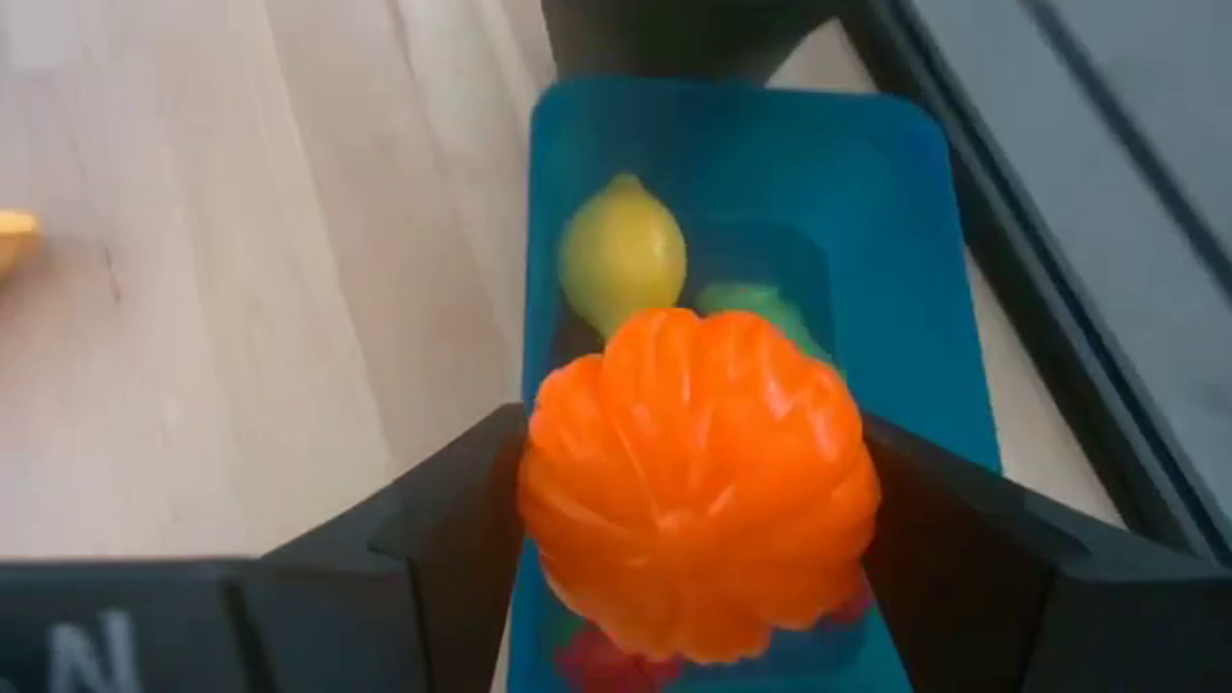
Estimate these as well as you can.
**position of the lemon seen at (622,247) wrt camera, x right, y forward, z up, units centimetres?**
(0.3, 19.8, 3.0)

